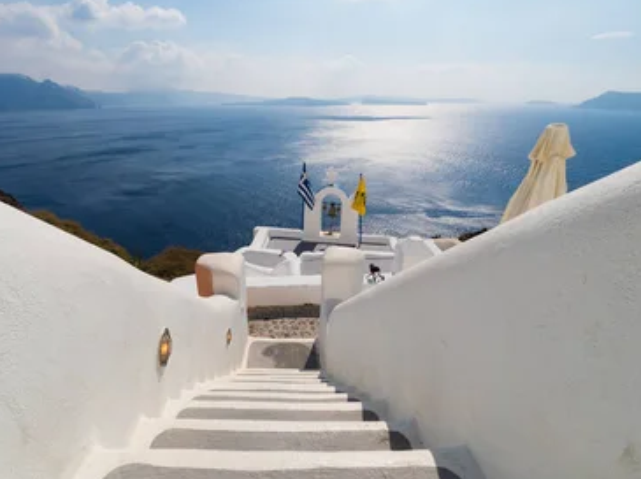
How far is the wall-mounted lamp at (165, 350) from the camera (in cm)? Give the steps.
Edge pixels: (166, 328), (164, 367)
True size ≈ 28.0 cm
Size in the image = √((166 − 164)² + (367 − 328)²) = 39 px
Focal length ≈ 450 px
Depth = focal length × true size ÷ size in the image = 450 × 28.0 ÷ 39 = 323.1 cm
